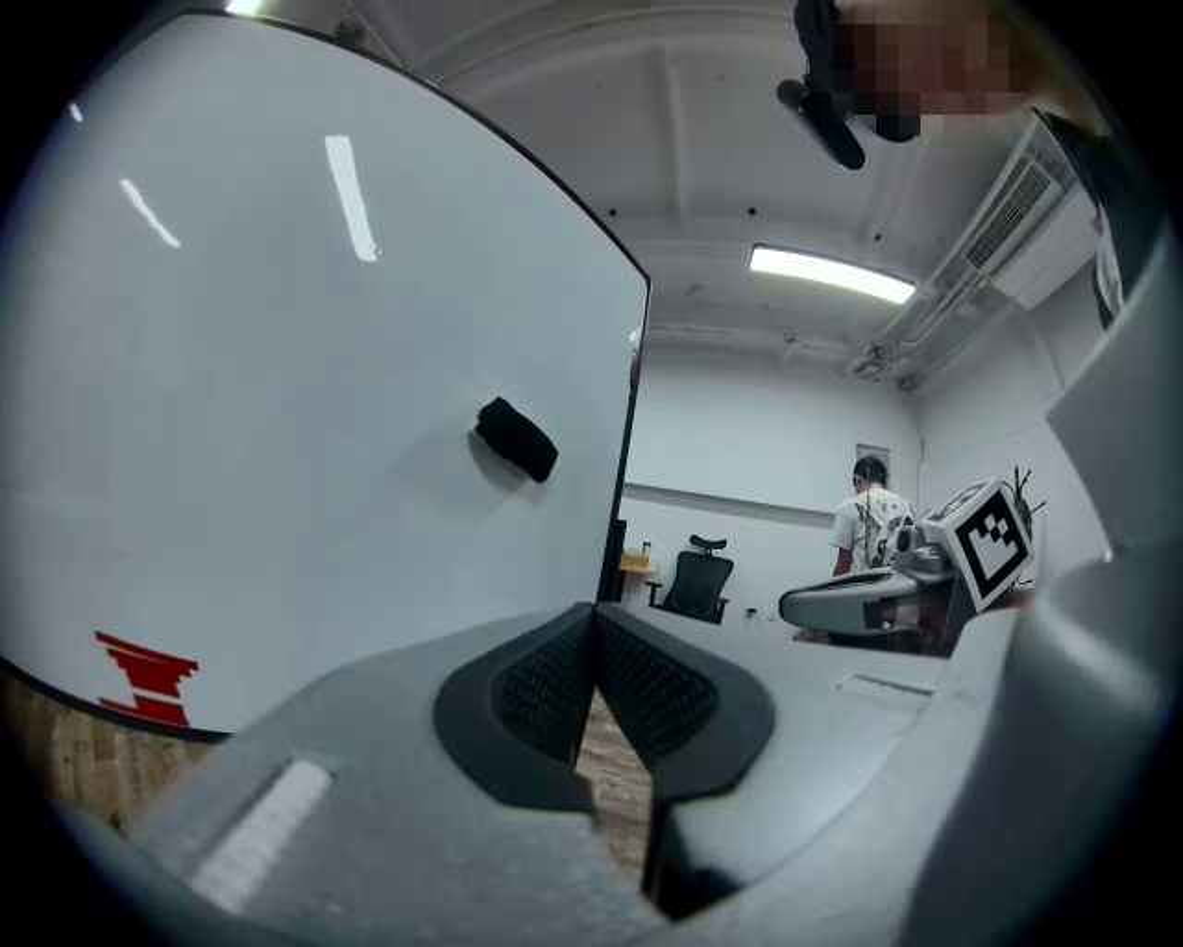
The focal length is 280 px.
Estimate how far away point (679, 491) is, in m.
2.834
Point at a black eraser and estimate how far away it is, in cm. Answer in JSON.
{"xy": [503, 426], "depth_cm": 31.3}
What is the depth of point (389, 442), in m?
0.255
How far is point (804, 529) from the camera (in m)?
2.424
